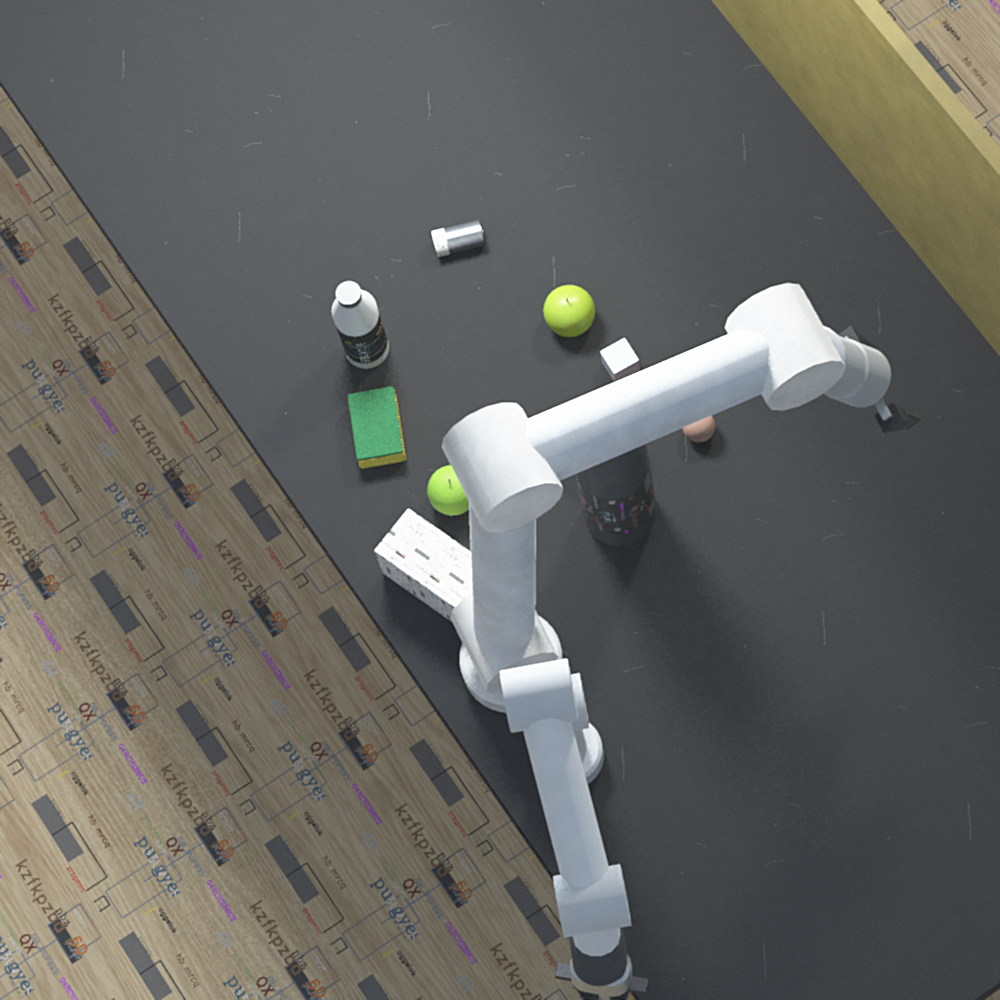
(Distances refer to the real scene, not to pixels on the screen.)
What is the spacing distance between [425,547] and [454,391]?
24.9 cm

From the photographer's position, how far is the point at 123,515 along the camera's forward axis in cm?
504.6

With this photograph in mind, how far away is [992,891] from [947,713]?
0.219m

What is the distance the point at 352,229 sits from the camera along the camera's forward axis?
4.239 metres

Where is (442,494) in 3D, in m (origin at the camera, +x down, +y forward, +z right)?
(-0.007, 4.040, -0.069)

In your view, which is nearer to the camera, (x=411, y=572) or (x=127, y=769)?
(x=411, y=572)

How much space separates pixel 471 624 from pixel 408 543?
6.44 inches

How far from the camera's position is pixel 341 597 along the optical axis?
4.963 meters

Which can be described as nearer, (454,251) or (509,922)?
(454,251)

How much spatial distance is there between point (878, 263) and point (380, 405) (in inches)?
25.26

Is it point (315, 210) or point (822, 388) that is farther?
point (315, 210)

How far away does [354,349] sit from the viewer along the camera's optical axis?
411.5 centimetres

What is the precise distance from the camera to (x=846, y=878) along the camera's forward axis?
152.44 inches

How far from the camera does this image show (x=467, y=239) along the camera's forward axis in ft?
13.730

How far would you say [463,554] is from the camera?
397.9 centimetres

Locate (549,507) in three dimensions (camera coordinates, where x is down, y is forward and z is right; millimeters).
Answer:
(8, 3482, 51)

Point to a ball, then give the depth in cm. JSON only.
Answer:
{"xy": [700, 430], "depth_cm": 405.4}

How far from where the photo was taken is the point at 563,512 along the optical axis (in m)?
4.071

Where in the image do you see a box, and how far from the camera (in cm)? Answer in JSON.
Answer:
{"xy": [426, 563], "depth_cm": 398.0}
